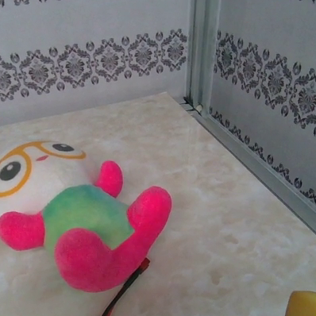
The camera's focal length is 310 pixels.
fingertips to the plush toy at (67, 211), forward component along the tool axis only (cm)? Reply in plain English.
15.7 cm in the pointing direction.
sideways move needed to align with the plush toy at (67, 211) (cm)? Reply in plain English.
Something like 5.2 cm to the left.
